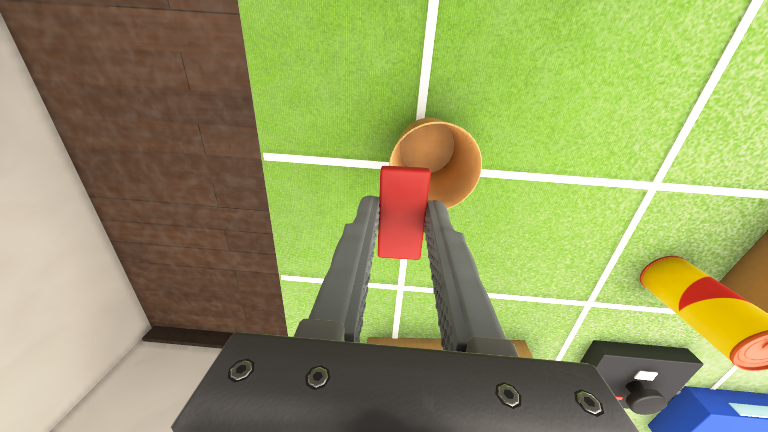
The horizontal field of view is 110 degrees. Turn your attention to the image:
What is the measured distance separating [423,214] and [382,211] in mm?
24

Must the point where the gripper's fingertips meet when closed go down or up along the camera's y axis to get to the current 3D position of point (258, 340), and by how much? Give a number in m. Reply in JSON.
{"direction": "down", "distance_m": 0.031}

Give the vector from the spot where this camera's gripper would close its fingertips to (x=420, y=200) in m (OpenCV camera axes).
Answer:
(0.010, -0.005, -0.013)

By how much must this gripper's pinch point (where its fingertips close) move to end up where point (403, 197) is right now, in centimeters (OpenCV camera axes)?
(0.0, -0.7, -1.3)

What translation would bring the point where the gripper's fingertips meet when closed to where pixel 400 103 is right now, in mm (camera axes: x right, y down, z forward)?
(8, -127, 146)

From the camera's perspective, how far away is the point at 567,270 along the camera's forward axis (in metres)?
0.406

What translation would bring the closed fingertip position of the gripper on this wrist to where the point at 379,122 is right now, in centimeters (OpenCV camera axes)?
(-1.7, -10.8, 15.7)

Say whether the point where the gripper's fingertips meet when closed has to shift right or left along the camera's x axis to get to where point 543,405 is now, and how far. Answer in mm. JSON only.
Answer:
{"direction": "right", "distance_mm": 19}

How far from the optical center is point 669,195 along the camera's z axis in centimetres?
34.5

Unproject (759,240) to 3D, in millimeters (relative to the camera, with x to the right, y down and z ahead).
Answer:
(503, 33, 364)

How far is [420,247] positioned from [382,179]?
0.050 meters

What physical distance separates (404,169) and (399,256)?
0.057 metres

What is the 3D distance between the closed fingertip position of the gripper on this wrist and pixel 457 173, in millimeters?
158

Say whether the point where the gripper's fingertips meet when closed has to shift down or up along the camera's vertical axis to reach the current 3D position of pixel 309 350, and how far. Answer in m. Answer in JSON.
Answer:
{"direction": "down", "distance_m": 0.032}

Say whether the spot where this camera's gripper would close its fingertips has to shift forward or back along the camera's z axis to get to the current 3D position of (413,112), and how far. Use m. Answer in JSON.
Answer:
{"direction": "forward", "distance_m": 0.149}

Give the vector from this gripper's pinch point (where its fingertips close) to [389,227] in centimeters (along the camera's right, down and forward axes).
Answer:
(-0.8, 1.0, -0.4)

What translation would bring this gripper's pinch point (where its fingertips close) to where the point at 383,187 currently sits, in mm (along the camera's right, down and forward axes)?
(-12, -13, -15)

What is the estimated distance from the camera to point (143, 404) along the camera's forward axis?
4.161ft

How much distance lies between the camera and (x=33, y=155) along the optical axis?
103.4cm

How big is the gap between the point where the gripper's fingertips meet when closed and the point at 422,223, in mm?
15
